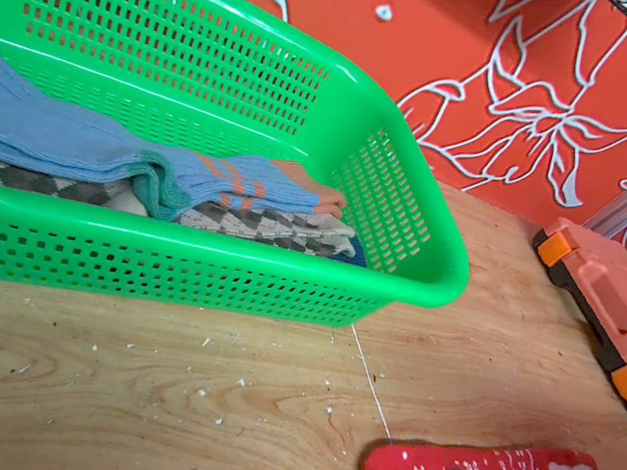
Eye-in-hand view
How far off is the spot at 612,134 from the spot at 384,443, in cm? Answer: roughly 60.5 centimeters
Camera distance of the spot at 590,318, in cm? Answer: Maybe 59.2 centimeters.
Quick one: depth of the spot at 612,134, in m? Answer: 0.665 meters from the camera.
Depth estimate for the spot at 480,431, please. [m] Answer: 0.360 meters.
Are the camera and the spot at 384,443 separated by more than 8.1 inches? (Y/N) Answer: Y
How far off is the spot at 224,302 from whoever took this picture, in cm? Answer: 27.2 centimeters.
